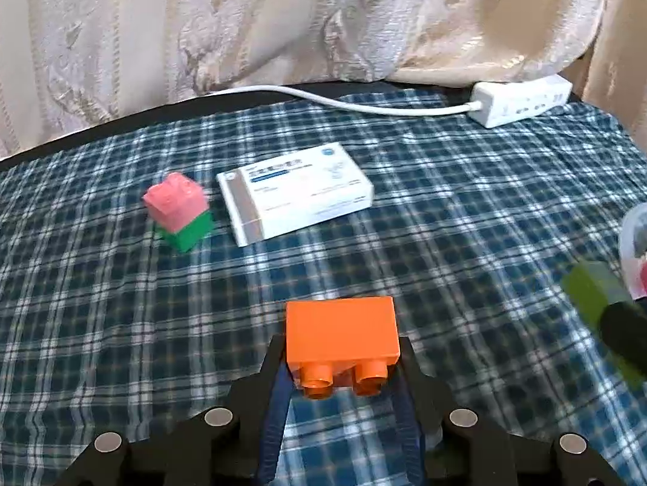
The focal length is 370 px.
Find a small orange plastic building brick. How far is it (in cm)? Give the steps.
Location: (341, 339)
Edges: (285, 351), (399, 345)
Apparent span = sqrt((399 - 285)^2 + (351 - 345)^2) = 114 px
Real span: about 3.1 cm
Distance from the camera = focal length * real span / apparent span = 370 * 3.1 / 114 = 10.1 cm
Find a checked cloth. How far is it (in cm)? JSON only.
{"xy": [35, 354], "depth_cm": 17.8}
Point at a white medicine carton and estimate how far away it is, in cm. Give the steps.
Location: (298, 191)
Edges: (228, 211), (361, 170)
Apparent span = sqrt((361 - 228)^2 + (211 - 170)^2) = 139 px
Real span: about 10.0 cm
Distance from the camera = focal length * real span / apparent span = 370 * 10.0 / 139 = 26.6 cm
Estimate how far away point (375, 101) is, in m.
0.390
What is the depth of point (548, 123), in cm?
39.1
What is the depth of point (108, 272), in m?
0.225
